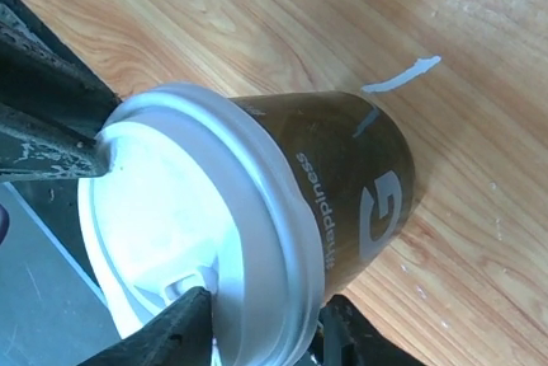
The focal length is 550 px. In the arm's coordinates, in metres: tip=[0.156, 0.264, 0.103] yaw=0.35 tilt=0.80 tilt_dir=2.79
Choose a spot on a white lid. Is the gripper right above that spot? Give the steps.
White lid: at (194, 211)
Spot straight below the gripper: (378, 231)
Offset right in the picture ≈ -0.009 m
Offset up in the picture ≈ 0.028 m
Picture right, in the arm's axes = (cos(yaw), sin(yaw)) = (cos(0.35), sin(0.35)) = (0.939, 0.343)
Picture up, in the arm's axes = (-sin(yaw), cos(yaw)) = (-0.343, 0.939)
Move = offset right × picture right + offset up × picture up = -0.009 × (0.939, 0.343) + 0.028 × (-0.343, 0.939) = (-0.018, 0.023) m
Goal = tip + move = (0.156, 0.264) + (-0.018, 0.023) = (0.138, 0.287) m
Distance to move = √((-0.018)² + 0.023²) = 0.029 m
Lined up (within 0.02 m)? 0.029 ≥ 0.02, so no
